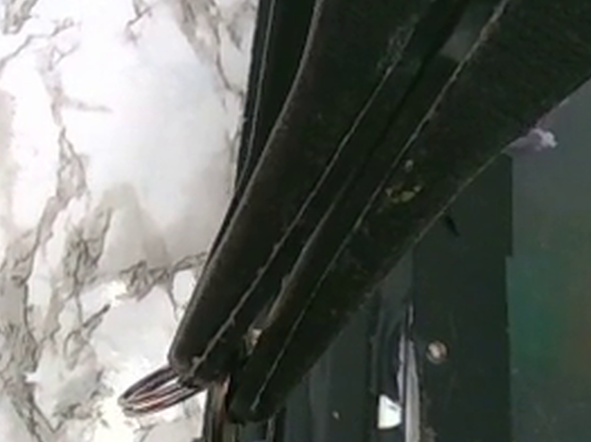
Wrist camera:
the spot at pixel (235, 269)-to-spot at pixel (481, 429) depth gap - 32.6 cm
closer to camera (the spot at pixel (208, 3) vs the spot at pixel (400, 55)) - the spot at pixel (400, 55)
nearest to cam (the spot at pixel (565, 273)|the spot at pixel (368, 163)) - the spot at pixel (368, 163)
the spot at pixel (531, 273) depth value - 48.4 cm
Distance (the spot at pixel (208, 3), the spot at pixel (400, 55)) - 40.0 cm
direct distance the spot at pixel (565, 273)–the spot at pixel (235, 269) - 43.2 cm
